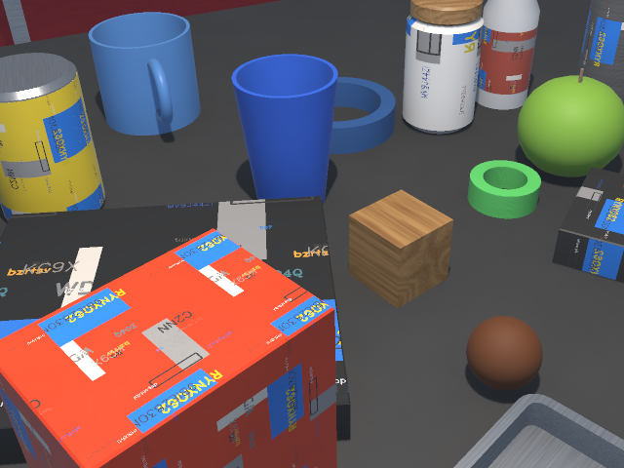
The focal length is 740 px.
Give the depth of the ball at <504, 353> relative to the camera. around 38.0 centimeters
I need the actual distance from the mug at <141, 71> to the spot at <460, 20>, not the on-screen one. around 26.3 centimeters
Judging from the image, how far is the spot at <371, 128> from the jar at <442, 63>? around 7.6 centimeters
